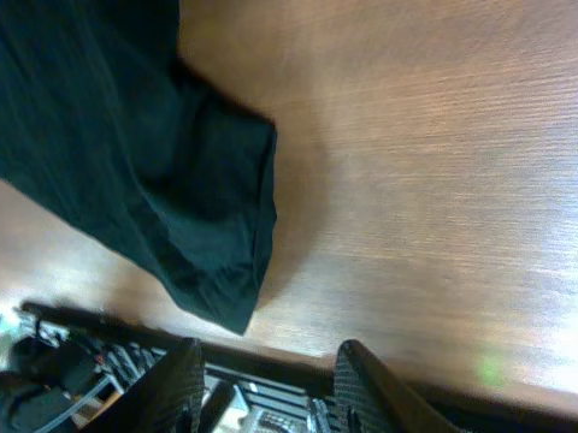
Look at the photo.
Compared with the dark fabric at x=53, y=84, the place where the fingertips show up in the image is lower.
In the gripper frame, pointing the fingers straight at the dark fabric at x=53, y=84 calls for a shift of 6.7 in to the left and 1.5 in up.
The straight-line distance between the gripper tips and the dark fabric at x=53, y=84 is 11.9 in.
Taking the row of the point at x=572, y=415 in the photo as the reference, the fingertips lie above it.
